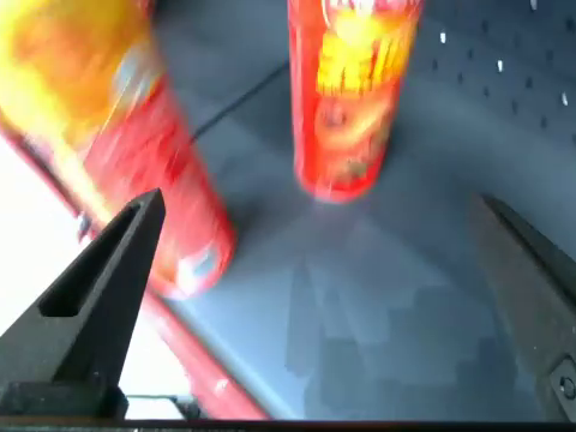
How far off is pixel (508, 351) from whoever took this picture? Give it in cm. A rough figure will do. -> Approximately 24cm
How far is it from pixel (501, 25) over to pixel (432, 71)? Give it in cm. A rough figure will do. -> Approximately 7cm
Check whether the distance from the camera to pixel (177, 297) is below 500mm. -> Yes
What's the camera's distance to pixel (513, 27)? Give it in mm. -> Approximately 281mm
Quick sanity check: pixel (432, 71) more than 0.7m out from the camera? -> No
